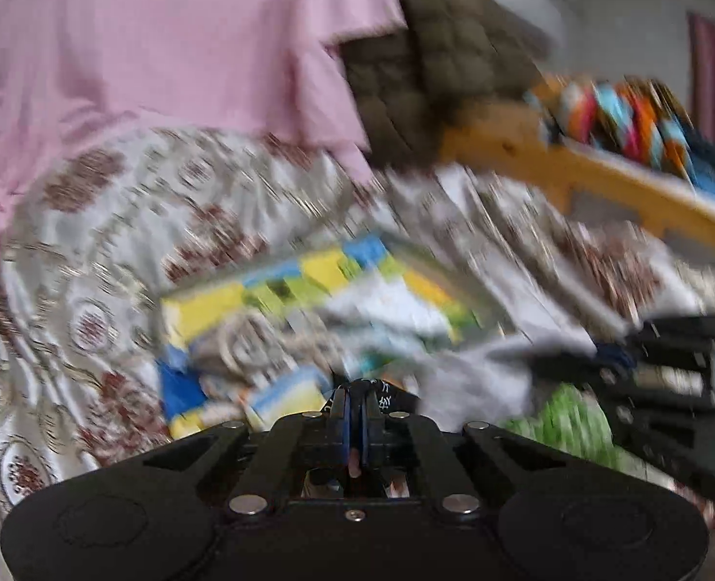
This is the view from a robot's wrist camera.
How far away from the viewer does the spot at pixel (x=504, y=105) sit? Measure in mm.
629 millimetres.
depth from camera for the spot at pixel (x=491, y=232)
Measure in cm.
51.9 centimetres.
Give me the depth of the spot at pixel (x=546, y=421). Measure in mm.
244 millimetres.
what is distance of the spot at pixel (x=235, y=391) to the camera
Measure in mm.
263 millimetres.
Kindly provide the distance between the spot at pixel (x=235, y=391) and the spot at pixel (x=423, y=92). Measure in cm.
69.9 centimetres.
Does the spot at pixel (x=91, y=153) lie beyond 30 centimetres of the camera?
Yes.
